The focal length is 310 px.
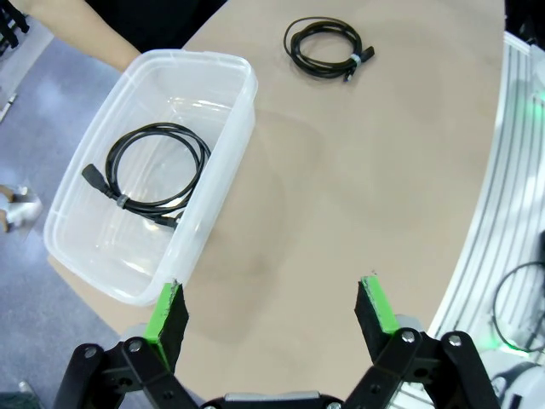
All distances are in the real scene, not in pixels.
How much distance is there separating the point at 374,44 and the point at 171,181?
1.403ft

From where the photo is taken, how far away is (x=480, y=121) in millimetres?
417

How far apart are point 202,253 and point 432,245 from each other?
12.50 inches

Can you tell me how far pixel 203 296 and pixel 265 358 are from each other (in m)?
0.117

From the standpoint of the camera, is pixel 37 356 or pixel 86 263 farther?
pixel 37 356

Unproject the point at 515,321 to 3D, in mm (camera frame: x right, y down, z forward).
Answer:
(481, 220, 443)

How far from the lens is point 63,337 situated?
1.345 meters

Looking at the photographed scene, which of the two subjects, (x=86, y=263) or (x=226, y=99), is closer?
(x=86, y=263)

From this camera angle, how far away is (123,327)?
1.347 feet

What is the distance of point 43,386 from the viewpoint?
127.3cm

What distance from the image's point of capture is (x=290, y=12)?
539 mm

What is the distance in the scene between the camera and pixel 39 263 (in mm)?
1505

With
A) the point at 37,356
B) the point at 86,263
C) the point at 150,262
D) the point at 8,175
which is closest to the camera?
the point at 86,263

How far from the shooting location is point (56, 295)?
1424mm

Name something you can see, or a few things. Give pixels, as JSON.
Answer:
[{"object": "bin", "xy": [217, 182]}]

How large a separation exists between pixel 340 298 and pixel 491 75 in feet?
1.631

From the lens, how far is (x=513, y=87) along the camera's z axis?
57.9cm

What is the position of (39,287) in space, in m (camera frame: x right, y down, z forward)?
(-1.405, 0.469, 1.459)
